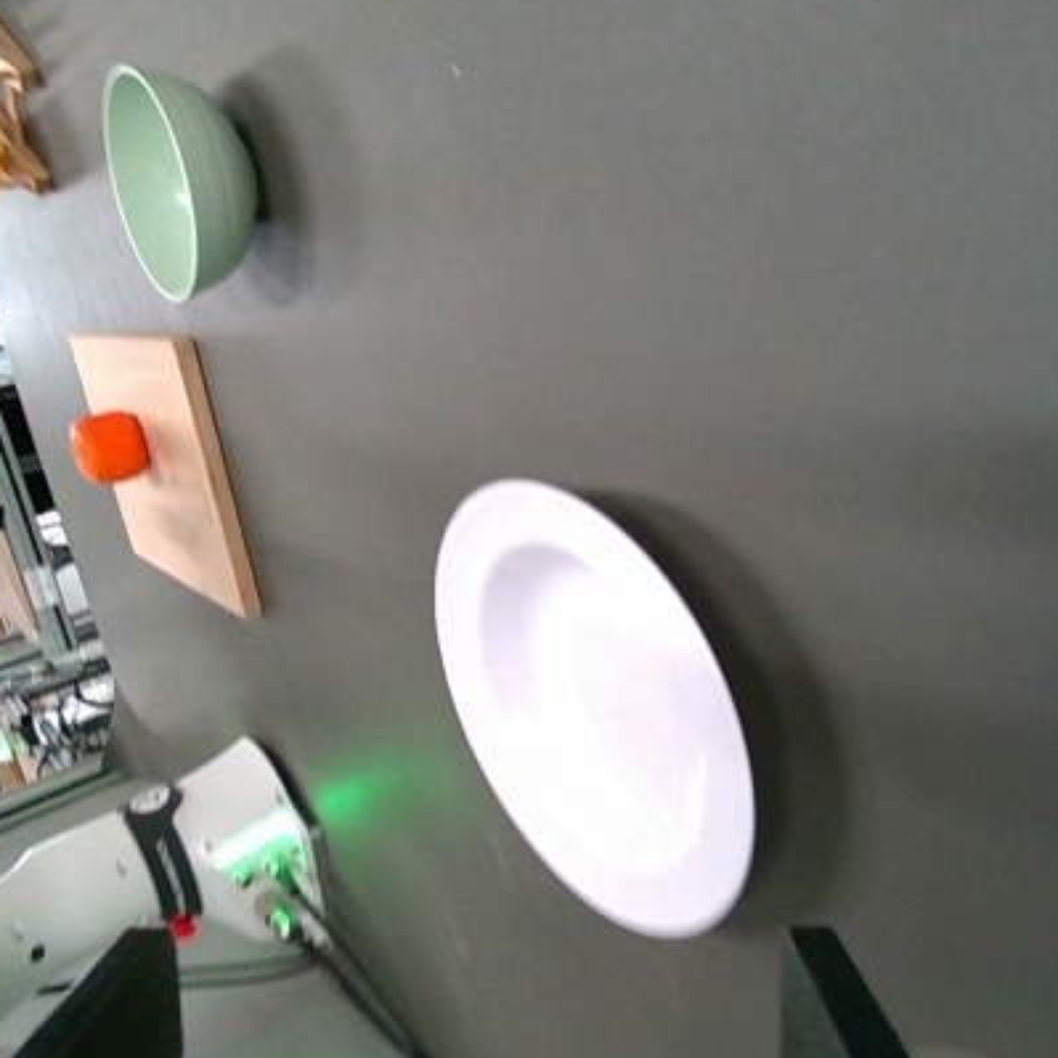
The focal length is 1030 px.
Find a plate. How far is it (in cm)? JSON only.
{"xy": [592, 701], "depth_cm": 50.1}
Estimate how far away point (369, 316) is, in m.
0.565
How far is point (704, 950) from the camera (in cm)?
50.8
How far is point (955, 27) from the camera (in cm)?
26.8
